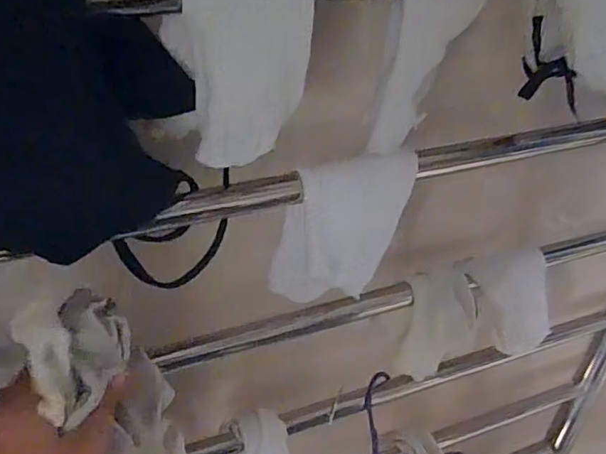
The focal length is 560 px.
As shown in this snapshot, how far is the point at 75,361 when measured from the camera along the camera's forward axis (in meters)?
0.293

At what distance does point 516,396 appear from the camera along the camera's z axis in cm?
78.1

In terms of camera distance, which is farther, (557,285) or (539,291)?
(557,285)

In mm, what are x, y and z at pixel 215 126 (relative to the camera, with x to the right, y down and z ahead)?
(-48, -55, 314)

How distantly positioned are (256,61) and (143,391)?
238 millimetres

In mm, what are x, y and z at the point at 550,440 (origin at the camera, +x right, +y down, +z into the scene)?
(363, 313, 811)

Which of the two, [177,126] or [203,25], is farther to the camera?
[177,126]

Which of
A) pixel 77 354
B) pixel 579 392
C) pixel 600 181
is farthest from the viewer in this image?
pixel 579 392

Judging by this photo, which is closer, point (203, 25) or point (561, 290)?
point (203, 25)

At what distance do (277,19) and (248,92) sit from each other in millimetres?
39

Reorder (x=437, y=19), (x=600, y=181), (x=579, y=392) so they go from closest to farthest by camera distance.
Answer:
1. (x=437, y=19)
2. (x=600, y=181)
3. (x=579, y=392)

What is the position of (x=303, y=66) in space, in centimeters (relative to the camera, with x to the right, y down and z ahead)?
(0.0, -9.0, 32.4)

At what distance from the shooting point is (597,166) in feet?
2.155

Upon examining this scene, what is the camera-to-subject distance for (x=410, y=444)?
640 millimetres

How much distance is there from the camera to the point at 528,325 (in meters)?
0.549

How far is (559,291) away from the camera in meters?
0.740

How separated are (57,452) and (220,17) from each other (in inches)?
9.62

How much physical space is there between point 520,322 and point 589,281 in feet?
0.664

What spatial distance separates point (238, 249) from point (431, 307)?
0.595 feet

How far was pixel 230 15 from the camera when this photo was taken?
298 mm

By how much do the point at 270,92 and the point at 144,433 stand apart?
9.83 inches

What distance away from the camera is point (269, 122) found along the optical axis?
1.052 feet

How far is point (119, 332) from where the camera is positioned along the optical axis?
0.316 m
